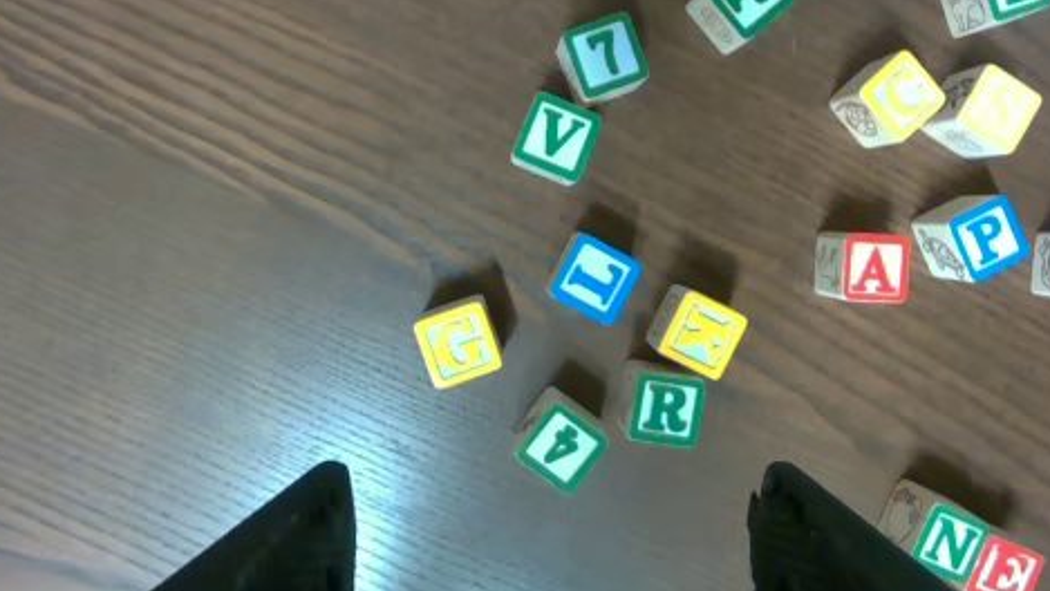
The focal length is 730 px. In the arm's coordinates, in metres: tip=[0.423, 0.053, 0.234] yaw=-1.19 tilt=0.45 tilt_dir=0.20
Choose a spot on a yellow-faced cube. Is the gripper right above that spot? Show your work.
Yellow-faced cube: pixel (455, 334)
Where the gripper would land: (497, 314)
Error right in the image ≈ -0.017 m
Error up in the image ≈ -0.005 m
Image right, in the arm's axes = (cos(yaw), sin(yaw)) = (cos(-1.19), sin(-1.19)) = (0.372, -0.928)
Image up, in the arm's axes = (-sin(yaw), cos(yaw)) = (0.928, 0.372)
Move = error right × image right + error up × image up = -0.017 × (0.372, -0.928) + (-0.005) × (0.928, 0.372) = (-0.011, 0.014) m
Goal = tip + move = (0.423, 0.053) + (-0.011, 0.014) = (0.412, 0.067) m
Distance to move = √((-0.011)² + 0.014²) = 0.018 m
Lined up (within 0.02 m)? 0.018 < 0.02, so yes
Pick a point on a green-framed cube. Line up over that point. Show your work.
Green-framed cube: pixel (558, 135)
Where the gripper would land: (497, 314)
Error right in the image ≈ 0.025 m
Error up in the image ≈ 0.078 m
Image right, in the arm's axes = (cos(yaw), sin(yaw)) = (cos(-1.19), sin(-1.19)) = (0.372, -0.928)
Image up, in the arm's axes = (-sin(yaw), cos(yaw)) = (0.928, 0.372)
Move = error right × image right + error up × image up = 0.025 × (0.372, -0.928) + 0.078 × (0.928, 0.372) = (0.082, 0.006) m
Goal = tip + move = (0.423, 0.053) + (0.082, 0.006) = (0.505, 0.059) m
Distance to move = √(0.082² + 0.006²) = 0.082 m
Lined up already (within 0.02 m)? 0.082 ≥ 0.02, so no
